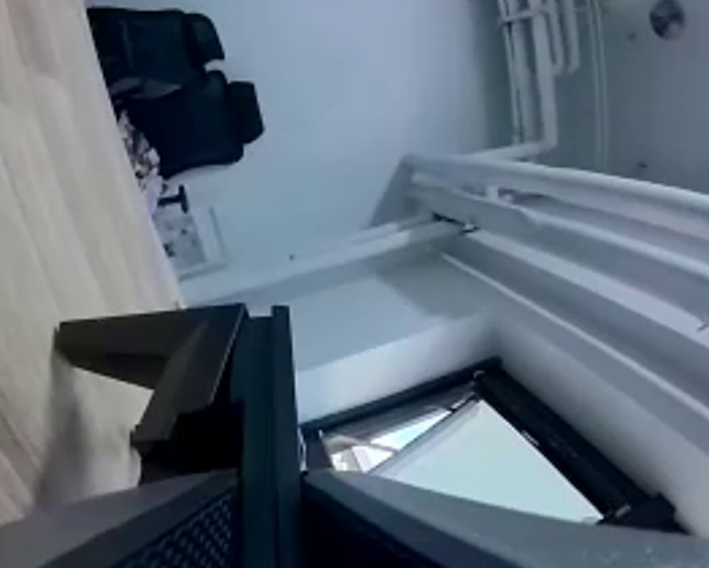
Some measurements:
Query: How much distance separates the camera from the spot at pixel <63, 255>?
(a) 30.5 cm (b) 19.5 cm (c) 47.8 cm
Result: (b)
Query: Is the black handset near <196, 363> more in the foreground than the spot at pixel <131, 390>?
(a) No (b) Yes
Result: (b)
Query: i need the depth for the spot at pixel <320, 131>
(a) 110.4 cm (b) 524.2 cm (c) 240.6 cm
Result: (c)
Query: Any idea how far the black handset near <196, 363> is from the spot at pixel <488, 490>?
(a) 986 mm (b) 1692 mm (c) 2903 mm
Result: (b)
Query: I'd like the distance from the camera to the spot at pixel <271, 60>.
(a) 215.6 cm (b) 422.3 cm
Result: (a)
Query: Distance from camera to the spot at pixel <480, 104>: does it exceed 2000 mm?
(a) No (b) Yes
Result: (b)
